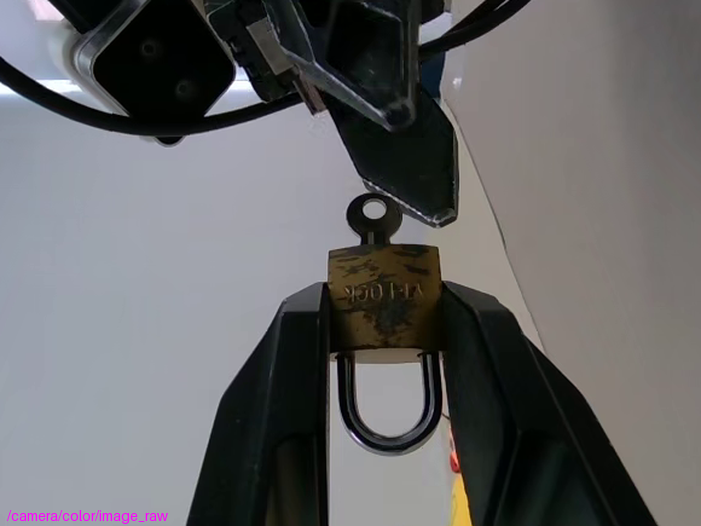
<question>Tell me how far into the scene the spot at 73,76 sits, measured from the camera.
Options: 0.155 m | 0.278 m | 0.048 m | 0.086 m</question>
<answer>0.155 m</answer>
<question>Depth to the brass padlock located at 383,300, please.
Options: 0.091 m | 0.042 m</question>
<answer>0.091 m</answer>
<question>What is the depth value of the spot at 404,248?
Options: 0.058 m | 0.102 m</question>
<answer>0.102 m</answer>
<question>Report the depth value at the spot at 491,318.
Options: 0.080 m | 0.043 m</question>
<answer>0.080 m</answer>
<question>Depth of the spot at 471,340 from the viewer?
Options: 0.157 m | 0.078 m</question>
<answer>0.078 m</answer>
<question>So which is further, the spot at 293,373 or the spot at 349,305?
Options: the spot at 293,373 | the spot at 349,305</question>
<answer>the spot at 349,305</answer>
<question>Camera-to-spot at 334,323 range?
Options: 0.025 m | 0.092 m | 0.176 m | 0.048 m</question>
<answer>0.092 m</answer>
